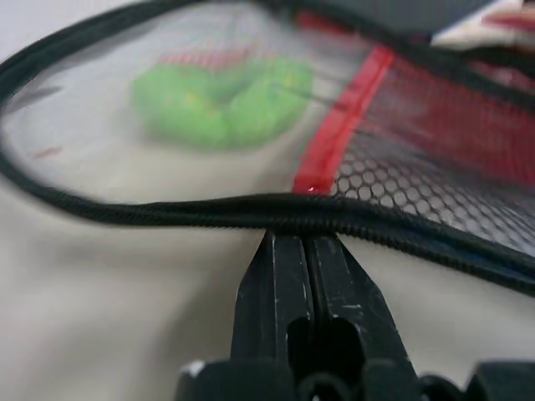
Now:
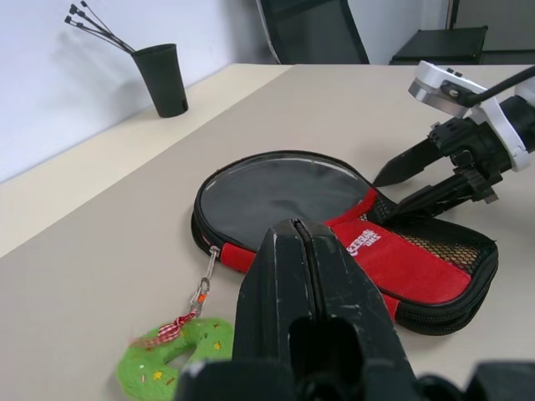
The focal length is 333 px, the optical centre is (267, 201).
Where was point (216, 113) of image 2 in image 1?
out of view
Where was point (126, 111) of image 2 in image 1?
out of view
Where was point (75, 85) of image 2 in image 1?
out of view
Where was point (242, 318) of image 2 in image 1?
on the gripper
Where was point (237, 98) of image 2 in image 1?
out of view
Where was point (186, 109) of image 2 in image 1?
out of view
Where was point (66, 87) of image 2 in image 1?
out of view
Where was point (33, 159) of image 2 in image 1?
out of view
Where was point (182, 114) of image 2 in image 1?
out of view
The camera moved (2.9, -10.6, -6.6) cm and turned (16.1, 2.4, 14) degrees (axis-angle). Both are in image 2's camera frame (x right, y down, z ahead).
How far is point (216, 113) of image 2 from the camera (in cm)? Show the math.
Match in image 1: out of view, so can't triangulate
Depth by eye ≈ 61.0 cm
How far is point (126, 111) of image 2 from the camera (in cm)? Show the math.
Match in image 1: out of view, so can't triangulate
Depth by eye ≈ 66.3 cm
